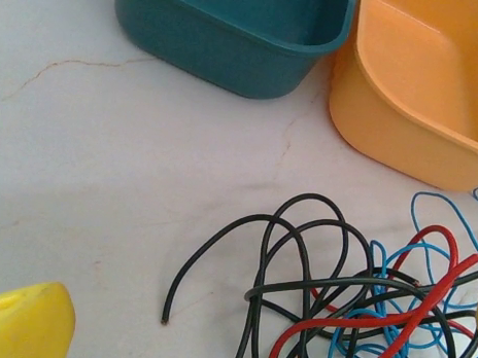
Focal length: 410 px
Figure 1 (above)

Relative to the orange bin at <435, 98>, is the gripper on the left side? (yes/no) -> Yes
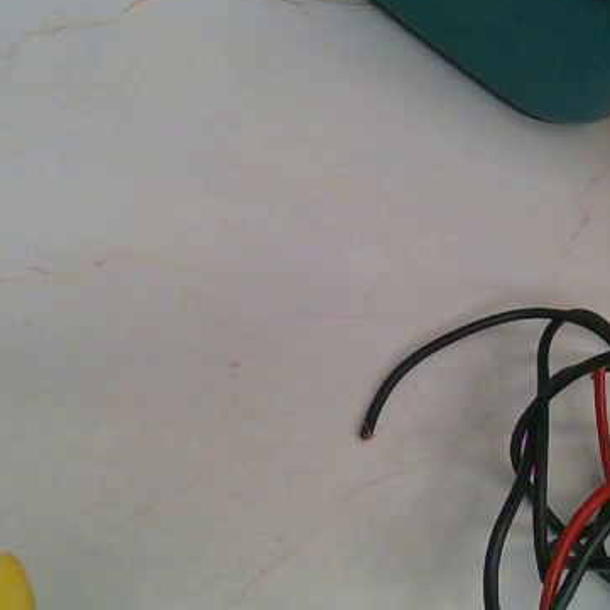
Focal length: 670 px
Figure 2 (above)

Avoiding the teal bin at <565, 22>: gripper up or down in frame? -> down
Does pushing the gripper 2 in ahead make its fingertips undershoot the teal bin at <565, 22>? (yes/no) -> Yes
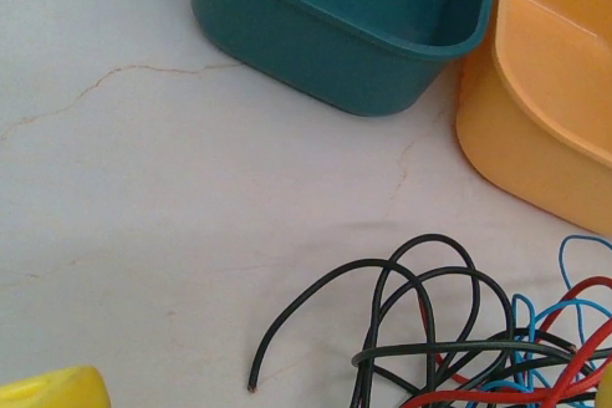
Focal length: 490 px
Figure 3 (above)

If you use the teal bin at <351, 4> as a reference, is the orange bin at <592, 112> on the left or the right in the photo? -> right
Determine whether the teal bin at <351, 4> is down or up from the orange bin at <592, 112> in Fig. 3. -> up
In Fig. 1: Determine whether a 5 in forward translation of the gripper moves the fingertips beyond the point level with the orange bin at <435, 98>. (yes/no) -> No
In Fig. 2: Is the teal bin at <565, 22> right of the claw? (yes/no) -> Yes
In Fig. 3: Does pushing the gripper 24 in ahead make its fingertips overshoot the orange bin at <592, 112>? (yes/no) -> Yes
